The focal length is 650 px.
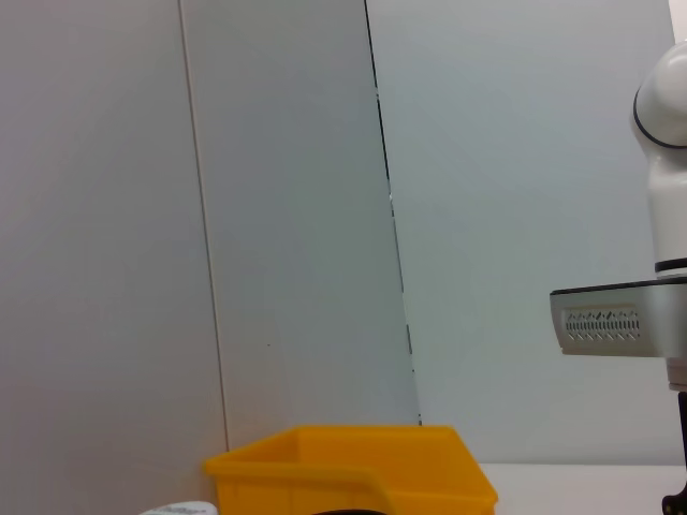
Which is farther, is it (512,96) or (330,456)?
(512,96)

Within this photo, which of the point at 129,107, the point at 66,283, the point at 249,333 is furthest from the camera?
the point at 249,333

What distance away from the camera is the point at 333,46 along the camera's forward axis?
92.9cm

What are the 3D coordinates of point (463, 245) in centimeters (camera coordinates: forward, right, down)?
(96.4, 18.7, -2.2)

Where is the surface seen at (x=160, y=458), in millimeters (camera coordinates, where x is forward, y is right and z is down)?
(568, -151, 172)

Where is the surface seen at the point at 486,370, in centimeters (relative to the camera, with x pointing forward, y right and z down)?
(95.5, 22.0, 16.1)

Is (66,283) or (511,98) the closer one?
(66,283)

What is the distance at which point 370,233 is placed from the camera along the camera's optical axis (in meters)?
0.95

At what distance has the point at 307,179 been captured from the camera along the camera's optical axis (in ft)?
2.71

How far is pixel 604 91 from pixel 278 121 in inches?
17.03

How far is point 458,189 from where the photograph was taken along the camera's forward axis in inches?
37.94

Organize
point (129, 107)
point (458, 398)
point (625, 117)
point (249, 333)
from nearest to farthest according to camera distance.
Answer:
point (129, 107) < point (249, 333) < point (625, 117) < point (458, 398)

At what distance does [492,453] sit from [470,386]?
99 millimetres

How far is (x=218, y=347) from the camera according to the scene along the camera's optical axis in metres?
0.65

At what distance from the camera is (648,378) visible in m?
0.86

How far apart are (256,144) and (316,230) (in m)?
0.14

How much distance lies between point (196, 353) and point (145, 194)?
156 millimetres

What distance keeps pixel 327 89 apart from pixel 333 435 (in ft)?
1.54

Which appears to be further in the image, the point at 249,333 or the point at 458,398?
the point at 458,398

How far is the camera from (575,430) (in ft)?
2.96

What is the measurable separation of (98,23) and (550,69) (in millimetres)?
597

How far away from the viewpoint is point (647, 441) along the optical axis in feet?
2.82

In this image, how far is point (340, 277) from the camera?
0.86 metres
